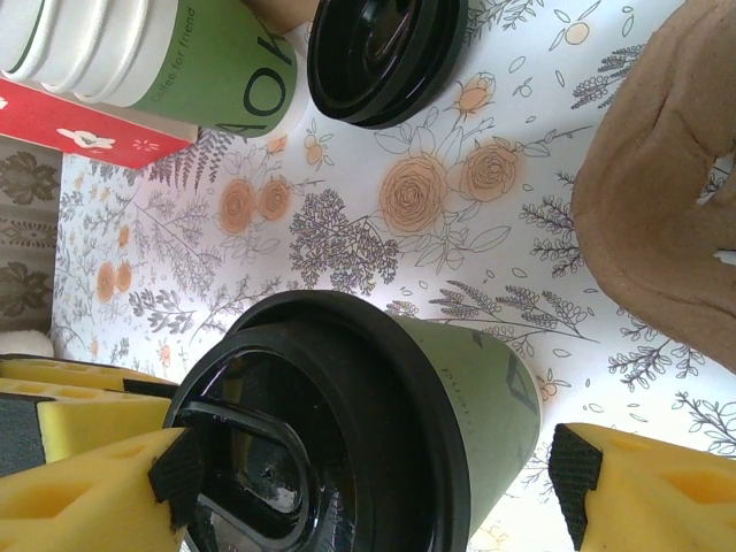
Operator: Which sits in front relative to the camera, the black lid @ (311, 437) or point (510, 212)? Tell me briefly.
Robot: The black lid @ (311, 437), I think.
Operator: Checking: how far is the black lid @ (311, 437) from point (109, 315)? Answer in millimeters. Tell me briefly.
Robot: Somewhere around 414 millimetres.
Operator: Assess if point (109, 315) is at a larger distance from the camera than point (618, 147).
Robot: Yes
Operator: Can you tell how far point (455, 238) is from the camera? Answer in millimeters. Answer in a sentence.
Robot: Point (455, 238) sits about 213 millimetres away.
